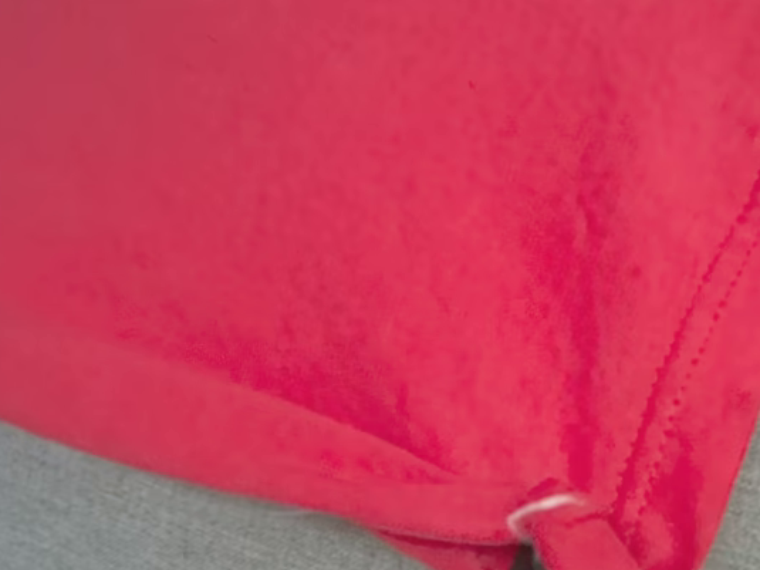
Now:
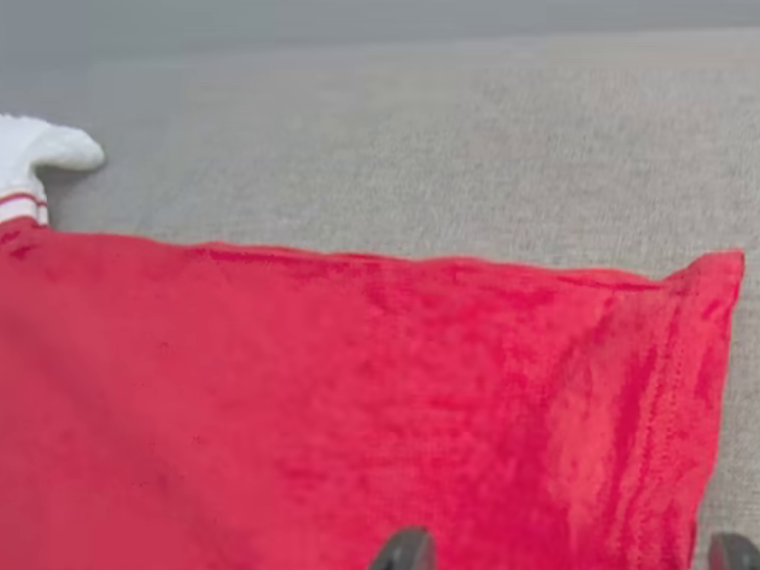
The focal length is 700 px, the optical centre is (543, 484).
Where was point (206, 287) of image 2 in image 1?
out of view
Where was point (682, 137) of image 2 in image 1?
out of view
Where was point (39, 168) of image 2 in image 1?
out of view
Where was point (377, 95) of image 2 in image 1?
out of view
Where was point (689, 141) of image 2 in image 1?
out of view
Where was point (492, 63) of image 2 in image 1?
out of view
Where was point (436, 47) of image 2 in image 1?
out of view
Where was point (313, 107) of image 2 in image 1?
out of view
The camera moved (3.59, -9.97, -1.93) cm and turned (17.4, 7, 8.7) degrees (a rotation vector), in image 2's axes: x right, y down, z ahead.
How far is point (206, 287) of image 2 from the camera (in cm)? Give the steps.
Same point in image 1: out of view, so can't triangulate
Depth by eye ≈ 25.2 cm
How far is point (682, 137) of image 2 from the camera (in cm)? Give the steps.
Same point in image 1: out of view, so can't triangulate
Depth by eye ≈ 27.3 cm
